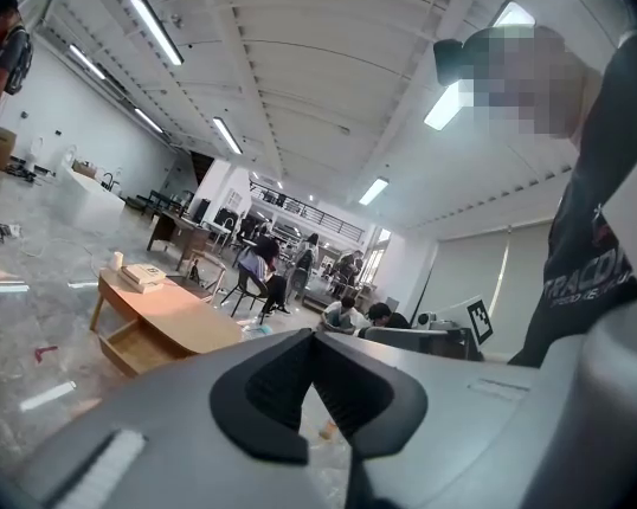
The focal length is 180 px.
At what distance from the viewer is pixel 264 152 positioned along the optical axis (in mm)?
3802

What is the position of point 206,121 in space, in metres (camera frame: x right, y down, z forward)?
(-2.605, -3.115, 3.098)

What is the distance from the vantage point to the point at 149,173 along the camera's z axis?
12.555ft

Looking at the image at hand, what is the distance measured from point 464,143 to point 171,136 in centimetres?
713.4

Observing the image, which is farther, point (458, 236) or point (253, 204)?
point (253, 204)

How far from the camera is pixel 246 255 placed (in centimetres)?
201.7

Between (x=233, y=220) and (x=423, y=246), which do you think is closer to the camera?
(x=423, y=246)

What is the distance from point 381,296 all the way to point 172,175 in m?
7.311

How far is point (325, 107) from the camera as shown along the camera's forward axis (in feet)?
6.246

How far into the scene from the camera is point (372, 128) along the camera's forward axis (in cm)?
198.2

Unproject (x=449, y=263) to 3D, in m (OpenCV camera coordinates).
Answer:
(2.527, 0.197, 3.052)

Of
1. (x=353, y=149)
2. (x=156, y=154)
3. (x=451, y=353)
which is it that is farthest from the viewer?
(x=156, y=154)

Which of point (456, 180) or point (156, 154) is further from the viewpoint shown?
point (156, 154)

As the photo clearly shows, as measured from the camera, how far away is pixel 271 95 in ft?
6.355

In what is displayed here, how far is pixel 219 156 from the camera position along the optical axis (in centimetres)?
428.9

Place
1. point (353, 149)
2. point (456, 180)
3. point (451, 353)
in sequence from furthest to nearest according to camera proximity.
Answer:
point (353, 149)
point (456, 180)
point (451, 353)

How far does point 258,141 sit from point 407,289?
470.4cm

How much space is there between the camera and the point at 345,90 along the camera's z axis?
154.6 centimetres

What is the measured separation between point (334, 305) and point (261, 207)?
4050 mm

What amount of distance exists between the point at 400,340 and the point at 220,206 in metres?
5.735

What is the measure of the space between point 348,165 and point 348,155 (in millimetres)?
289

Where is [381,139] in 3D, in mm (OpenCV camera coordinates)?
(829, -1469, 1974)

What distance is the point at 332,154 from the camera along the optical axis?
2.951 metres
